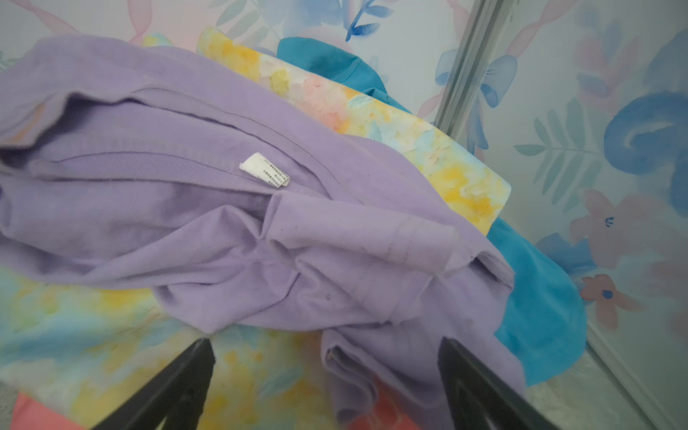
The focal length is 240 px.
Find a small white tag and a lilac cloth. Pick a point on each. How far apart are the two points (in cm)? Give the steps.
Small white tag: pixel (256, 166), depth: about 14.1 cm
Lilac cloth: pixel (132, 205), depth: about 12.3 cm
Offset across the image: about 6.2 cm
Depth offset = 14.1 - 12.3 = 1.8 cm
Total distance = sqrt(offset across the image^2 + depth offset^2) = sqrt(6.2^2 + 1.8^2) = 6.5 cm
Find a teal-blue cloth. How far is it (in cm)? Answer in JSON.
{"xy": [314, 56], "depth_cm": 34.4}
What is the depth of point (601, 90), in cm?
23.4
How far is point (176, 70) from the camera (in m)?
0.176
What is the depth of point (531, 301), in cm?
20.1
